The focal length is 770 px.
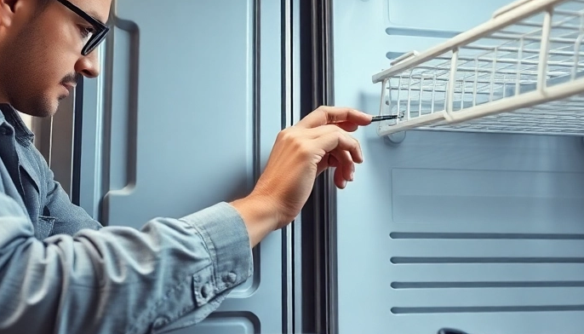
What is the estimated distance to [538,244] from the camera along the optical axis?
1315 mm

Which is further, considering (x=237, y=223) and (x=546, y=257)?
(x=546, y=257)

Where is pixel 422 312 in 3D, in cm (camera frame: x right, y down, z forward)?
(20, 23, 126)

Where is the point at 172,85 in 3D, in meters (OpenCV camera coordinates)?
(-0.19, -0.13, 1.20)

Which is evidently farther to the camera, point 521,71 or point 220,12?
point 220,12

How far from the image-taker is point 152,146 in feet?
3.88

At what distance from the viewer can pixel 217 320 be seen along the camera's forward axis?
1209 mm

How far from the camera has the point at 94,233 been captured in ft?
2.71

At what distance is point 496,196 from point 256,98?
0.42 meters

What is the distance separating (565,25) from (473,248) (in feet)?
1.42

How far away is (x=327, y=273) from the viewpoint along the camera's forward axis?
123cm

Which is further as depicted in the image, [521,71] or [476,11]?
[476,11]

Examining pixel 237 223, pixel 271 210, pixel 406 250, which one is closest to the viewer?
pixel 237 223

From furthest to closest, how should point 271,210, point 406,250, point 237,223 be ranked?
point 406,250, point 271,210, point 237,223

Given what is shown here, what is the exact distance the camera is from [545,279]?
1.31m

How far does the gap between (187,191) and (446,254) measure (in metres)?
0.43

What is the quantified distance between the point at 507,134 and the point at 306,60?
35 cm

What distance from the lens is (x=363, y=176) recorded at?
1246 mm

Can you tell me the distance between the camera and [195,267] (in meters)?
0.85

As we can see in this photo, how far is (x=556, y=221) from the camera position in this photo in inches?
52.2

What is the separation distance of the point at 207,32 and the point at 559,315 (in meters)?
0.73

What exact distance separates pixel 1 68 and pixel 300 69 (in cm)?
49

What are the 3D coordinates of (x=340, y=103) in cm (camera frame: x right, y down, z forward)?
(7, -10, 123)
